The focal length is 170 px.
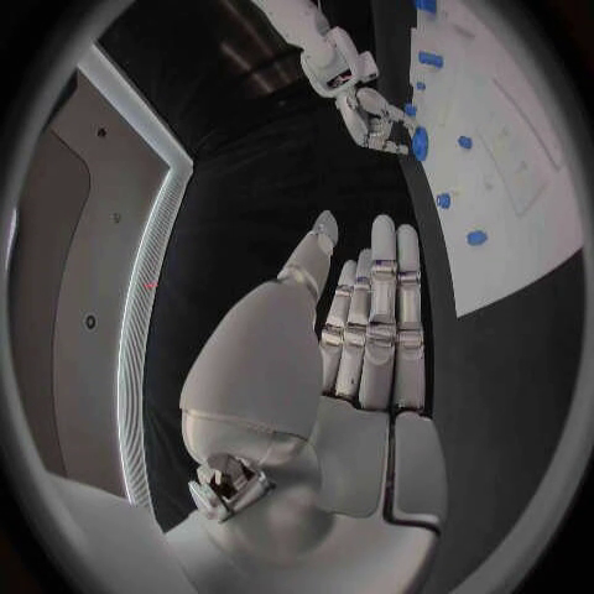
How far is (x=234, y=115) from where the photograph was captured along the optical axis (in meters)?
1.056

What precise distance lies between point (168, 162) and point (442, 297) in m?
2.194

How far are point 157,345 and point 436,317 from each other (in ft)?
4.828

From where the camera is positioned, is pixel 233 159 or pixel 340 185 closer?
pixel 340 185

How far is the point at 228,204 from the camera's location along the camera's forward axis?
38.88 inches

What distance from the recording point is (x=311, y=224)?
2.443 feet

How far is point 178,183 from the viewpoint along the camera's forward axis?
1308mm

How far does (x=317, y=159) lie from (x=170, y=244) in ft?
4.196

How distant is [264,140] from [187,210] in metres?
0.786

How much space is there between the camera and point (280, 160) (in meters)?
0.922

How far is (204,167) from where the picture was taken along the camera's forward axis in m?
1.281

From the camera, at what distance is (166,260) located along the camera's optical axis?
113.4cm

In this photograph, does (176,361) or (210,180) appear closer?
(176,361)

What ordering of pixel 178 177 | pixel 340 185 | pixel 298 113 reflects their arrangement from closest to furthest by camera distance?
pixel 340 185 < pixel 298 113 < pixel 178 177

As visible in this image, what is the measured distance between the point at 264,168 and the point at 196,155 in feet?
3.822

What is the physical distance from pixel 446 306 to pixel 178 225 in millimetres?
1682

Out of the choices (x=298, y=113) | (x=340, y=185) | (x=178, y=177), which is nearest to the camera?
(x=340, y=185)

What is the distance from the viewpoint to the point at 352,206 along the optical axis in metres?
0.702

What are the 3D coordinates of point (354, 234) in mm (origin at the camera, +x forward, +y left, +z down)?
(666, -225, -212)

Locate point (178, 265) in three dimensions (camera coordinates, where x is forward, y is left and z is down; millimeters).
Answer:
(1043, 883, -191)

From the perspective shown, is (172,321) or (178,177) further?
(178,177)

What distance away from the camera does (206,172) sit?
1.236 metres

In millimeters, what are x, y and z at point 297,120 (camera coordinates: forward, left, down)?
(983, 19, -1041)
